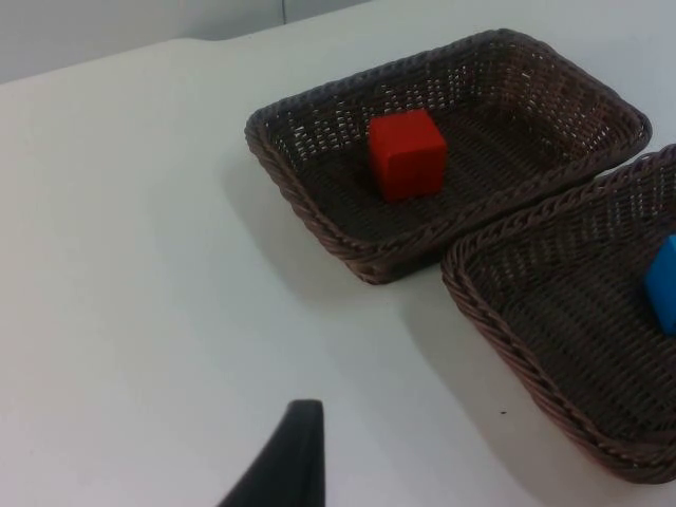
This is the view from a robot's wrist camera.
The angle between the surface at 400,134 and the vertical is 90 deg.
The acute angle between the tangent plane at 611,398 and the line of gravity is 89 deg.
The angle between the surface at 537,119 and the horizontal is 62 deg.
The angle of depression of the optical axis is 48 deg.
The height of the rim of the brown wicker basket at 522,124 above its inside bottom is 5.6 centimetres.
